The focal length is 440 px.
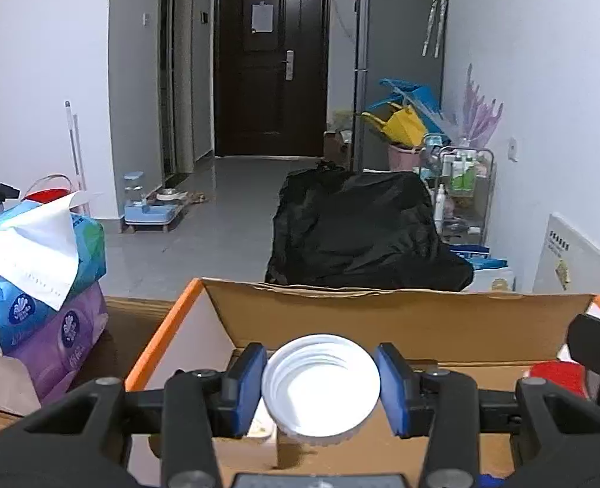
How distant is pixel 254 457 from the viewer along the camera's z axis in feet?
0.768

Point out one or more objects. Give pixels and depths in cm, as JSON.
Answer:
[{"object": "white screw lid", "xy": [320, 392], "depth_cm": 13.5}, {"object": "black bag", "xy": [360, 229], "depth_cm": 135.5}, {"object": "open cardboard box", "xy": [384, 312], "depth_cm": 32.4}]

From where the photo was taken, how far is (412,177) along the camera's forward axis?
1.352m

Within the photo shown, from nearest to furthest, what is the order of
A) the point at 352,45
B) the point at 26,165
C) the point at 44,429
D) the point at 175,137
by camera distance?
the point at 44,429, the point at 26,165, the point at 175,137, the point at 352,45

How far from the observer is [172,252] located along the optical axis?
7.655 feet

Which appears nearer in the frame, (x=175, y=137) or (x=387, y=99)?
(x=387, y=99)

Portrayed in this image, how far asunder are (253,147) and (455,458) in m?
4.575

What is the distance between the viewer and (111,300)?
0.424 m

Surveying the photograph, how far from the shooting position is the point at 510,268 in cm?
152.5

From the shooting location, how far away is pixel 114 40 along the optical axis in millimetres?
2226

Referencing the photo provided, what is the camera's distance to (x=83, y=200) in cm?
28.1

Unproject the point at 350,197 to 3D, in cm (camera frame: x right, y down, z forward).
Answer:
(15.7, -14.3, 136.2)

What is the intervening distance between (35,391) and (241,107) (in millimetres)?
4374

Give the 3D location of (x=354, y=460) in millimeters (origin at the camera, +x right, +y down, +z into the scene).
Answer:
(33, 135, 251)

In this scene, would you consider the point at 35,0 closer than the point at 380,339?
No

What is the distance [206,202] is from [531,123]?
229.6 cm

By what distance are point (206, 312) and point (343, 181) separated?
1.112 meters

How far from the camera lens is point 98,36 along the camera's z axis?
6.929 feet
